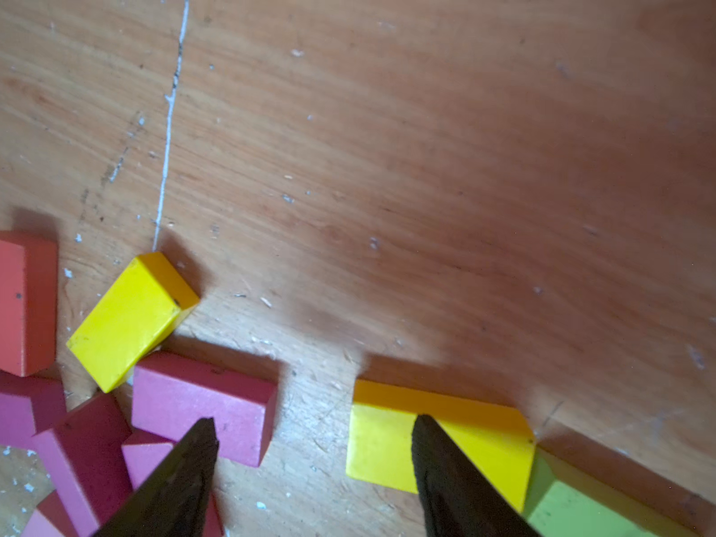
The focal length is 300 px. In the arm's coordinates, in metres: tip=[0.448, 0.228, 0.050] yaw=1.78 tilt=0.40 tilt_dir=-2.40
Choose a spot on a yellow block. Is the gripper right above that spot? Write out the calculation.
Yellow block: at (379, 446)
Where the gripper would land: (335, 382)
Error right in the image ≈ 0.020 m
Error up in the image ≈ -0.013 m
Image right, in the arm's axes = (cos(yaw), sin(yaw)) = (cos(1.78), sin(1.78)) = (-0.208, 0.978)
Image up, in the arm's axes = (-sin(yaw), cos(yaw)) = (-0.978, -0.208)
Move = error right × image right + error up × image up = 0.020 × (-0.208, 0.978) + (-0.013) × (-0.978, -0.208) = (0.009, 0.022) m
New position = tip + move = (0.448, 0.228) + (0.009, 0.022) = (0.457, 0.250) m
Length of the move = √(0.009² + 0.022²) = 0.024 m
Lined up (within 0.02 m)? 0.024 ≥ 0.02, so no
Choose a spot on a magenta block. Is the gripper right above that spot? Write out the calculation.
Magenta block: at (193, 394)
Where the gripper would land: (335, 382)
Error right in the image ≈ -0.058 m
Error up in the image ≈ -0.005 m
Image right, in the arm's axes = (cos(yaw), sin(yaw)) = (cos(1.78), sin(1.78)) = (-0.208, 0.978)
Image up, in the arm's axes = (-sin(yaw), cos(yaw)) = (-0.978, -0.208)
Move = error right × image right + error up × image up = -0.058 × (-0.208, 0.978) + (-0.005) × (-0.978, -0.208) = (0.017, -0.056) m
New position = tip + move = (0.448, 0.228) + (0.017, -0.056) = (0.465, 0.172) m
Length of the move = √(0.017² + (-0.056)²) = 0.059 m
Lined up (within 0.02 m)? 0.059 ≥ 0.02, so no
